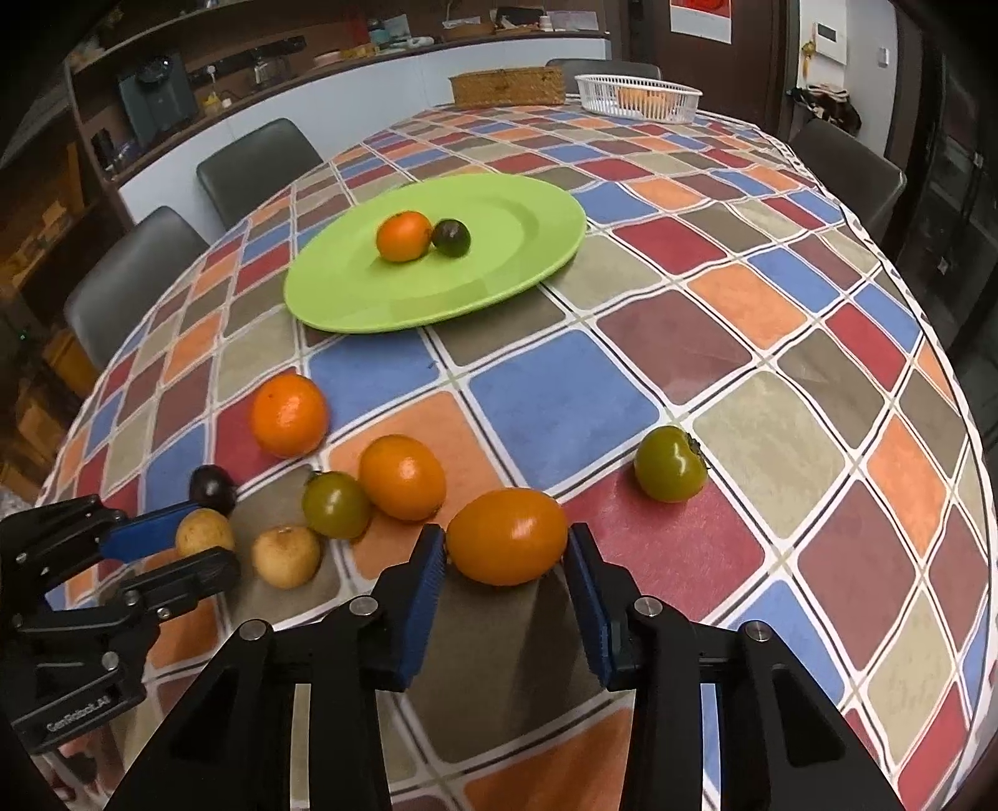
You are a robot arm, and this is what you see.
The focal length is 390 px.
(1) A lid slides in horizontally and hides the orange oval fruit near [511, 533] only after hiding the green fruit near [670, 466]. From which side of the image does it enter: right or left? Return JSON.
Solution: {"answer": "right"}
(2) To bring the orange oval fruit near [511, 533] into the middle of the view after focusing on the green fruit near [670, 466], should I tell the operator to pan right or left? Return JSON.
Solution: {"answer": "left"}
